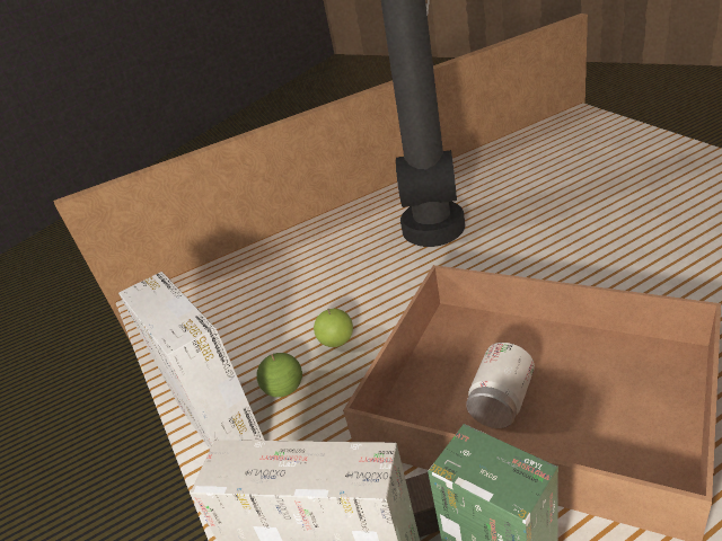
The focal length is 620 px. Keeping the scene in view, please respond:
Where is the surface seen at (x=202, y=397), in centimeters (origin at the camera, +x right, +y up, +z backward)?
(-18.1, -14.5, -72.2)

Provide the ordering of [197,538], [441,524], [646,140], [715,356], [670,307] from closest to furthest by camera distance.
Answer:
[441,524] < [715,356] < [670,307] < [646,140] < [197,538]

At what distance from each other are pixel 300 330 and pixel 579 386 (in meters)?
0.438

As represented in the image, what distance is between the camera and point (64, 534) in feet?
5.120

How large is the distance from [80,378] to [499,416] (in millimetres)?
1679

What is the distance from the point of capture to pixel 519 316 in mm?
922

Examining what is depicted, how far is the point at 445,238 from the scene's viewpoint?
1107 millimetres

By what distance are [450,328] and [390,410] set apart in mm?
175

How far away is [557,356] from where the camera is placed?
2.758ft

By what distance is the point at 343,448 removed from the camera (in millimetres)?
524

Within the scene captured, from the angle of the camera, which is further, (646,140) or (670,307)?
(646,140)

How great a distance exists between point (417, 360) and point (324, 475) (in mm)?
401

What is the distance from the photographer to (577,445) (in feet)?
2.363

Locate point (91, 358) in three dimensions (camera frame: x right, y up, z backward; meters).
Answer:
(-0.883, -0.292, -2.106)

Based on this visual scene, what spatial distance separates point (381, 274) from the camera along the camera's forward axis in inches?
42.54

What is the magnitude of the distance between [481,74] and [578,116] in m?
0.293

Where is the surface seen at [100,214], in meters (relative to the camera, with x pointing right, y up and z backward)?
(-0.440, 0.095, -1.086)

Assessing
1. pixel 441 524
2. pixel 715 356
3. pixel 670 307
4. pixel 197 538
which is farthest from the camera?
pixel 197 538

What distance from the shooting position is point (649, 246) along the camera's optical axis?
39.48 inches

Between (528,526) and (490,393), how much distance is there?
24.1 centimetres

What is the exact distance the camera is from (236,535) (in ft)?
1.801

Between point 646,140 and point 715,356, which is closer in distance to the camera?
point 715,356

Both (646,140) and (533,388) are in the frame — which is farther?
(646,140)
